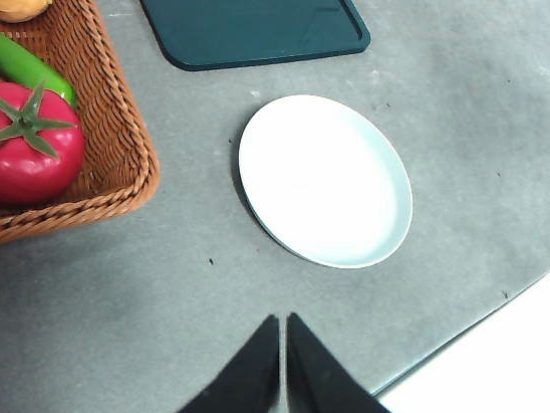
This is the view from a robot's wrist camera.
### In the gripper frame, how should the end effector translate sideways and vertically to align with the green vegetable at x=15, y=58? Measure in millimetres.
196 millimetres left, then 63 millimetres up

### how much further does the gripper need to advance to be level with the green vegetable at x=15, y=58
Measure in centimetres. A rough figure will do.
about 25 centimetres

